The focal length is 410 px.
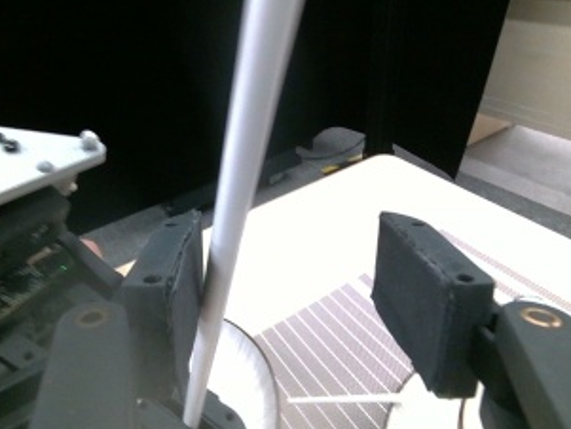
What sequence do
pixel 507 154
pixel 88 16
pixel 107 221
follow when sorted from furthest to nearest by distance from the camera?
1. pixel 507 154
2. pixel 107 221
3. pixel 88 16

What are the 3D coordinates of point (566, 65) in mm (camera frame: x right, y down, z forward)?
(876, -467, 1353)

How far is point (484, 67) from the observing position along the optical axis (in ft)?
3.967

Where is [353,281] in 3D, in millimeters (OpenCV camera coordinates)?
(66, 66, 407)

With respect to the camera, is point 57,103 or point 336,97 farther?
point 336,97

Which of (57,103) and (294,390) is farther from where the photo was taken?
(57,103)

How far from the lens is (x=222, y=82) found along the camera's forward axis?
130.6cm

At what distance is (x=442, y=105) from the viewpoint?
1377 mm

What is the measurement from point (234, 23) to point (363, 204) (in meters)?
0.946

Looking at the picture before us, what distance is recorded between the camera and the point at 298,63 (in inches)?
57.22

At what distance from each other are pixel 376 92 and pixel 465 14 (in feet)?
1.394

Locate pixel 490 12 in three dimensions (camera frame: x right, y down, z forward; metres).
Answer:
(0.544, -0.539, 1.137)

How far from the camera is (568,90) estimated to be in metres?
1.378

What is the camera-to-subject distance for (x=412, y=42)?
1377mm

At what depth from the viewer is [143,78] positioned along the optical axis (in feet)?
3.778

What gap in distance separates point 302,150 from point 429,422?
59.45 inches

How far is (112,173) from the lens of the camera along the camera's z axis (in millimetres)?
1238

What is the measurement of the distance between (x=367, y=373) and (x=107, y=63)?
3.496ft

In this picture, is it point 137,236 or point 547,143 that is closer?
point 137,236

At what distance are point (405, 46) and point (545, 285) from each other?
1204mm

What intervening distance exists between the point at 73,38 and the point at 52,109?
0.189 meters

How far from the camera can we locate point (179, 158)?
135.6 cm

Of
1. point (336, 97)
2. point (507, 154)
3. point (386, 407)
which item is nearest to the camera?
point (386, 407)
